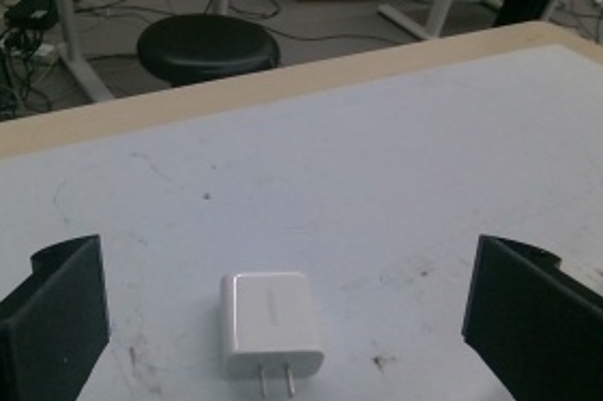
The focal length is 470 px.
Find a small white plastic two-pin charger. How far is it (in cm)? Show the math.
Position in the image: (271, 322)
Edge pixels: (272, 273), (272, 372)
Size in the image = 372 - 273 = 99 px
Actual size ~ 5.0 cm
Distance from the camera = focal length * actual size / size in the image = 470 * 5.0 / 99 = 23.7 cm
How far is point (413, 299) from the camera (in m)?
0.275
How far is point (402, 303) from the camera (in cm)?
27.2
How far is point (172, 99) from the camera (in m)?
0.403
